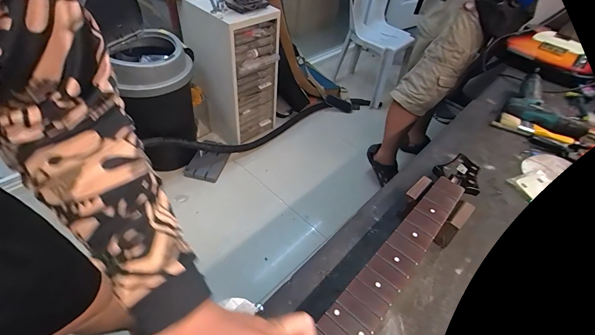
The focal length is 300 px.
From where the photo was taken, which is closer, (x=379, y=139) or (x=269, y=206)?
(x=269, y=206)

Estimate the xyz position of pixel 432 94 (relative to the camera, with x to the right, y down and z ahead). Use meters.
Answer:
(0.567, -0.307, 1.274)

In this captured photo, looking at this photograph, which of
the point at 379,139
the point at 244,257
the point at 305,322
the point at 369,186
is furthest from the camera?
the point at 379,139

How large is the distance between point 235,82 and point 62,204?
1257mm

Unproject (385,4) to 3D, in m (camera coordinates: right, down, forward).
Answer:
(0.706, -1.299, 2.425)

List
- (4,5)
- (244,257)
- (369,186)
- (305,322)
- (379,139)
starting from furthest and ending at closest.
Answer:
(379,139), (369,186), (244,257), (305,322), (4,5)

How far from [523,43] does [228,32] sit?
3.894 ft

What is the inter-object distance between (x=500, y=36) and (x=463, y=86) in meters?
1.147

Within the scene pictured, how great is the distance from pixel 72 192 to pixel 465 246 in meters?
0.558

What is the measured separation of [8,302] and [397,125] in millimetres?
1430

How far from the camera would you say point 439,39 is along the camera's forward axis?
3.911 feet

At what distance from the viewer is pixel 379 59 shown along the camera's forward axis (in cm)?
262.5

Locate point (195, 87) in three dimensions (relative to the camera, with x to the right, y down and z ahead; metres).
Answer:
(-0.550, -0.429, 1.634)

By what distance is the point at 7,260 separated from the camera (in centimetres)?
41.8

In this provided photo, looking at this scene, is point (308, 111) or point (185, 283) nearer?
point (185, 283)

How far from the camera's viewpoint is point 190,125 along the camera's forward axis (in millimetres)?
1476

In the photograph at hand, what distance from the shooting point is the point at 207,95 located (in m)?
1.642

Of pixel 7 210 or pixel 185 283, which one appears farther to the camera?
pixel 7 210

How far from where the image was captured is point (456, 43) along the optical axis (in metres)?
1.158

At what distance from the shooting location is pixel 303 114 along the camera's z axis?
2.021 m

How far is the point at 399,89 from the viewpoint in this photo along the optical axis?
53.64 inches

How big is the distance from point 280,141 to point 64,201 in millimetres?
1599

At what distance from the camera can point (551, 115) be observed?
771mm
